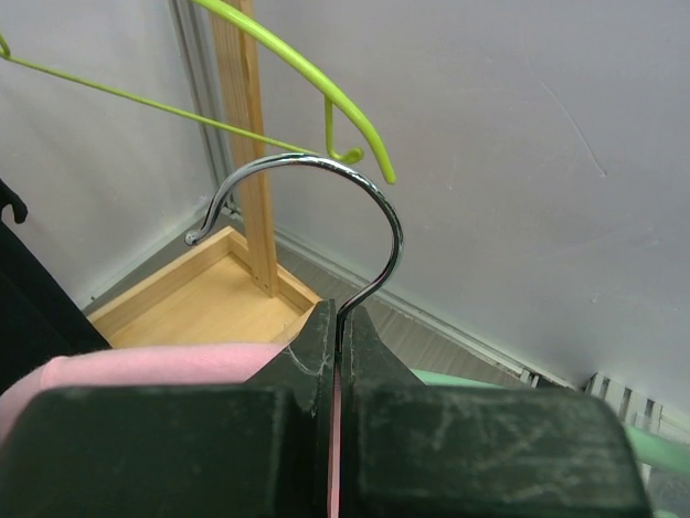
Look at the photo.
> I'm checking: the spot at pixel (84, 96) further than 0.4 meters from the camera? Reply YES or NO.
YES
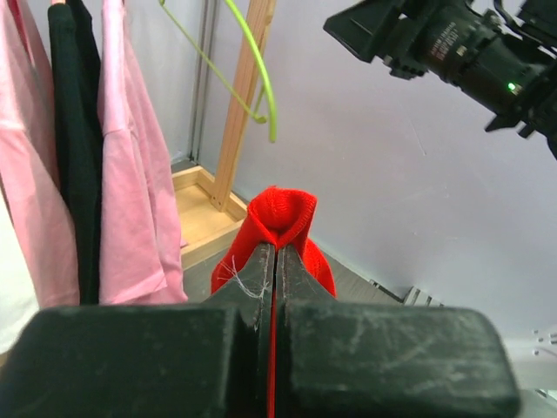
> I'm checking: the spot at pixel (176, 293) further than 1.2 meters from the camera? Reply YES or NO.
NO
